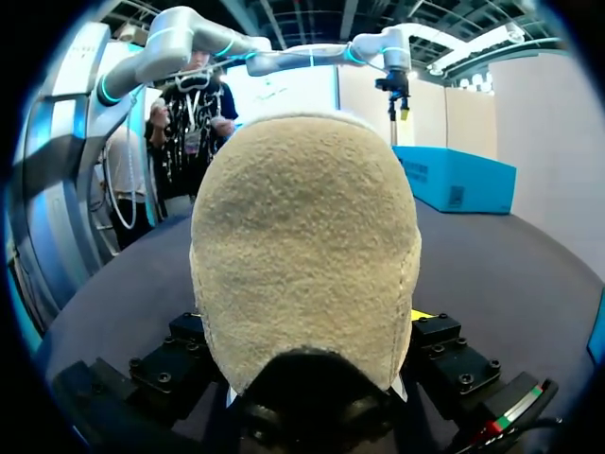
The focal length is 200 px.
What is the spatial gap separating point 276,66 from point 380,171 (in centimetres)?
77.5

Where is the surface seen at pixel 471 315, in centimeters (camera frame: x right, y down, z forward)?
(13.6, 7.2, 12.3)

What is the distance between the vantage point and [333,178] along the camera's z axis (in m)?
0.050

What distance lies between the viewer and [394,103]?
580 mm

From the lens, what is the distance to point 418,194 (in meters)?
0.471

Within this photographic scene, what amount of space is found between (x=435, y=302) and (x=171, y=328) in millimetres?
191

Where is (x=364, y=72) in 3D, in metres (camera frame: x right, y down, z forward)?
(0.509, -1.684, 1.543)

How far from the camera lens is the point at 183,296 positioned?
0.524ft

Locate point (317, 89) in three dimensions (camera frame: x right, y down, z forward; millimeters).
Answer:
(12, -1318, 1488)

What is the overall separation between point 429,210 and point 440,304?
0.299m

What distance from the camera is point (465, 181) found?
342 millimetres

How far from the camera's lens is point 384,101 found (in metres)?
1.747

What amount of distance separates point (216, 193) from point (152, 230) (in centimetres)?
42.5

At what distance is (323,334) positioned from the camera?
4.8cm

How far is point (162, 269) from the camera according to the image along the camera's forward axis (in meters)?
0.200

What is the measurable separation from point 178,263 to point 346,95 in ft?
6.619

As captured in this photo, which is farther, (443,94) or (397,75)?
(443,94)

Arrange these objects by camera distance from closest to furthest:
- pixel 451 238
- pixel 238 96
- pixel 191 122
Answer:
pixel 451 238
pixel 191 122
pixel 238 96

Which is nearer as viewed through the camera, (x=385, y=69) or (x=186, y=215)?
(x=186, y=215)

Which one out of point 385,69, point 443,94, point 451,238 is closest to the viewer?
point 451,238

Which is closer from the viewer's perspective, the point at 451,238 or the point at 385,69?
the point at 451,238

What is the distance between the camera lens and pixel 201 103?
0.669 meters

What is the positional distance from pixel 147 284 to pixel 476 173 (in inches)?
24.73
